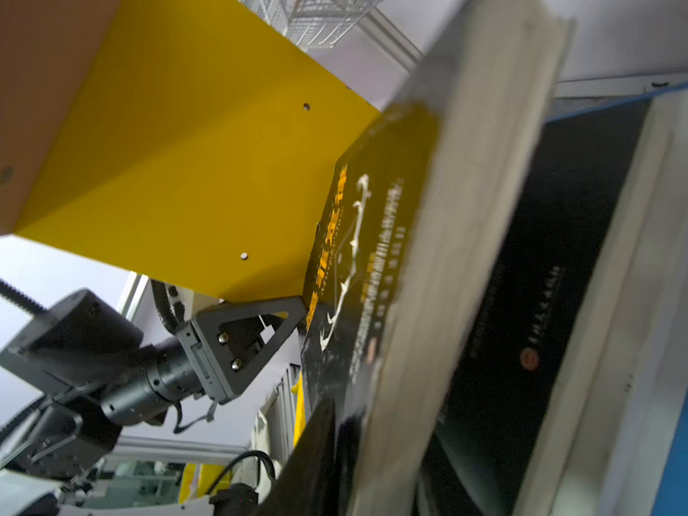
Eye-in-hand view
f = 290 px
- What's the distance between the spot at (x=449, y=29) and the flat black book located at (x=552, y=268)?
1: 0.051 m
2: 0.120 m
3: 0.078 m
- 3
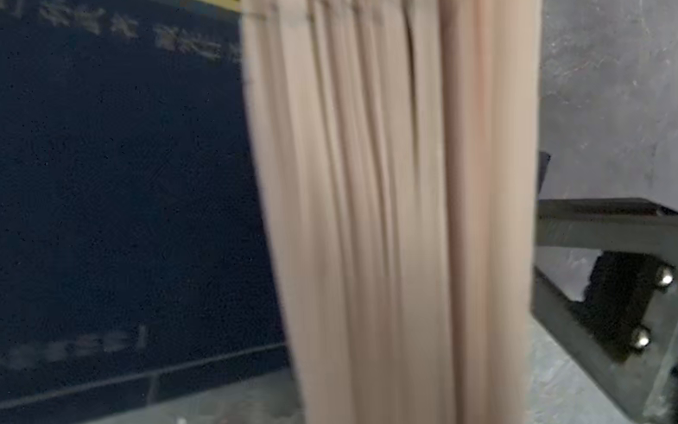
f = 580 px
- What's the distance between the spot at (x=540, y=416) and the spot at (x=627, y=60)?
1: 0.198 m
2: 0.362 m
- 1
